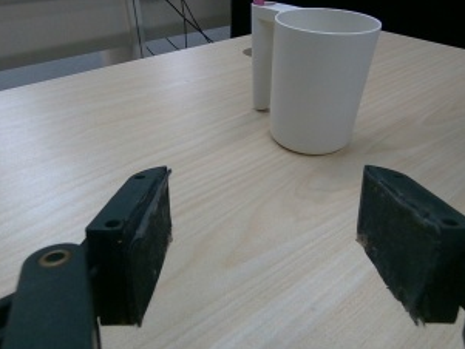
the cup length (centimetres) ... 12
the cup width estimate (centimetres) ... 7
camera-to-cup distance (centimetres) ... 21
